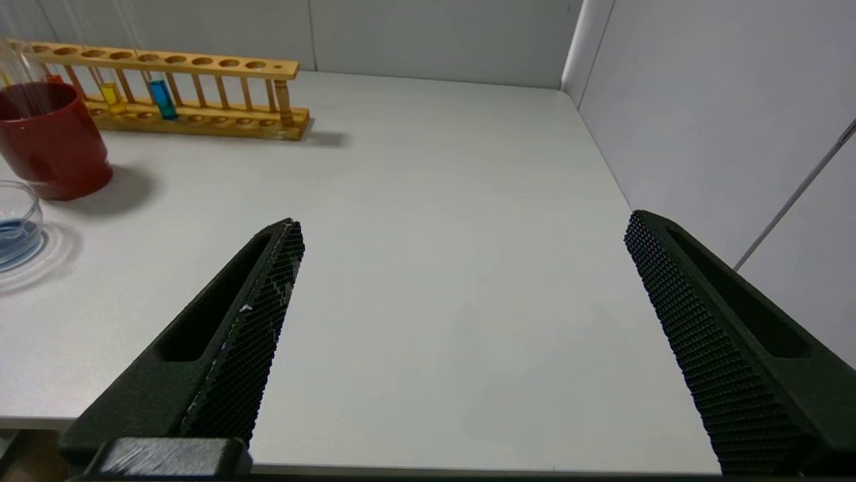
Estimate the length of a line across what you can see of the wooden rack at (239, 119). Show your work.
Actual span ≈ 9.3 cm
Edges: (167, 131), (173, 52)
Span in the image = √((173 − 167)² + (131 − 52)²) = 79 px
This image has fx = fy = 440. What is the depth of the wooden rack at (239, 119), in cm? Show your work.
Depth = focal length × actual span ÷ span in the image = 440 × 9.3 ÷ 79 = 51.8 cm
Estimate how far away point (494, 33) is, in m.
0.659
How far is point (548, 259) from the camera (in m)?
0.417
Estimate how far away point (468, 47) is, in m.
0.673
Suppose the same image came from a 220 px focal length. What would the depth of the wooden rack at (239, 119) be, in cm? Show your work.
Depth = focal length × actual span ÷ span in the image = 220 × 9.3 ÷ 79 = 25.9 cm
